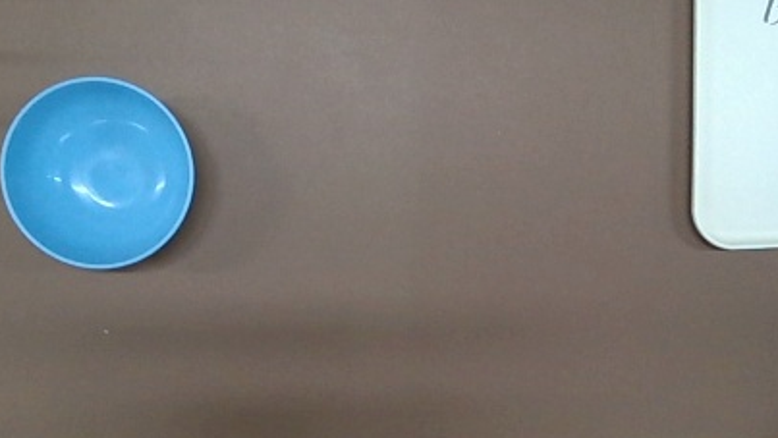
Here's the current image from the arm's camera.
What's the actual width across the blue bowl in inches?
5.3 in.
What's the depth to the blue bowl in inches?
22.3 in.
